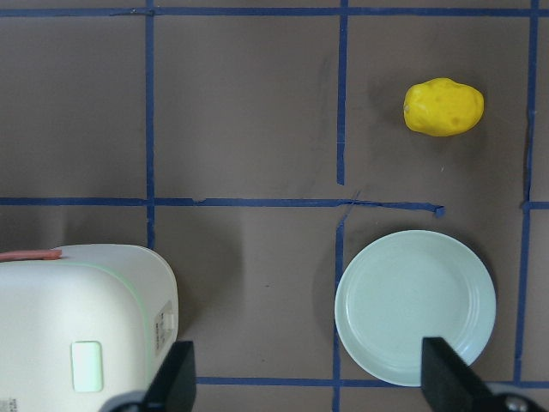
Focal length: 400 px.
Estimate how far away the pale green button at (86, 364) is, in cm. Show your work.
Physical span ≈ 4.4 cm
Opposite edges: (86, 342), (88, 392)
Span in the image = √((88 − 86)² + (392 − 342)²) = 50 px
Depth = focal length × physical span ÷ span in the image = 400 × 4.4 ÷ 50 = 35.2 cm
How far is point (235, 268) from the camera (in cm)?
51.9
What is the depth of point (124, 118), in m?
0.509
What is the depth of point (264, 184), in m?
0.511
